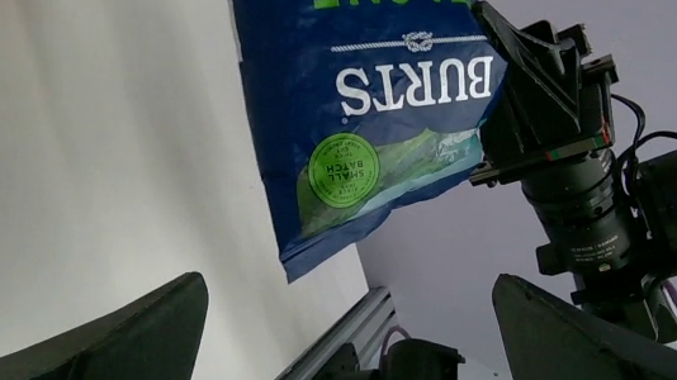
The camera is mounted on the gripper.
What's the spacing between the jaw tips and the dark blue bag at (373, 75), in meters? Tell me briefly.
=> From the fingertips, the distance to the dark blue bag at (373, 75) comes to 0.093 meters.
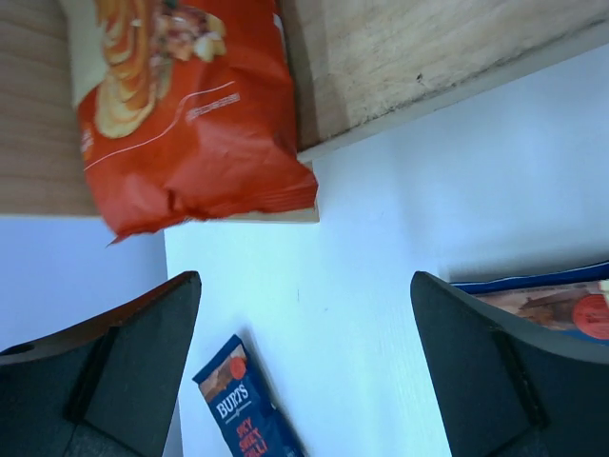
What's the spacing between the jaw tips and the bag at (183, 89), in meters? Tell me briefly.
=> From the fingertips, the distance to the bag at (183, 89) comes to 0.101 meters.
